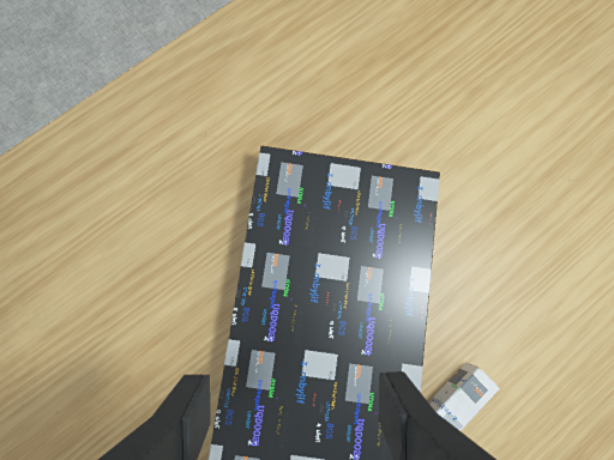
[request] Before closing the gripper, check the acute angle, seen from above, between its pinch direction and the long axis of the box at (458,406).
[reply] 43°.
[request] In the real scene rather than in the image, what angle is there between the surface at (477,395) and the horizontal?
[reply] 0°.
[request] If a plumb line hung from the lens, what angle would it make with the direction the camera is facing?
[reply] 10°.
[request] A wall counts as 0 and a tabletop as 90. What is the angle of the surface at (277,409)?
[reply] 90°.
